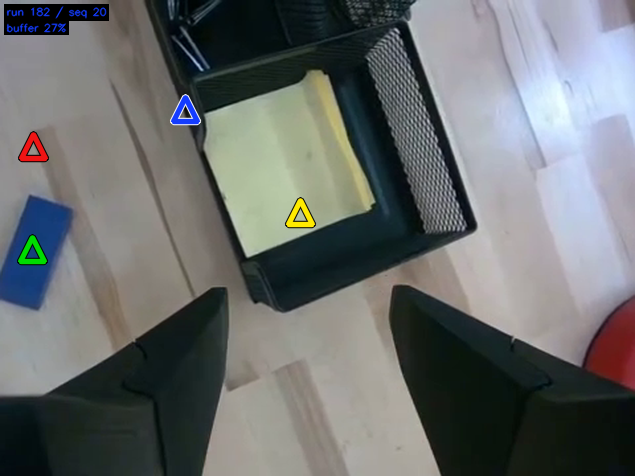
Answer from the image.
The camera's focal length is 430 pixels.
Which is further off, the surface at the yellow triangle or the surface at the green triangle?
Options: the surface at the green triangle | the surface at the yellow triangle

the surface at the yellow triangle

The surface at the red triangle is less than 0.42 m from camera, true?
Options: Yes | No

Yes

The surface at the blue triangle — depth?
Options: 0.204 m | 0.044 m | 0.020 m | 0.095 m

0.204 m

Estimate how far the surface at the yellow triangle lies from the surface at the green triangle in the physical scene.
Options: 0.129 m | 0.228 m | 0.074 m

0.129 m

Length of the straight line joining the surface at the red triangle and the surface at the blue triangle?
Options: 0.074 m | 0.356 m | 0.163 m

0.074 m

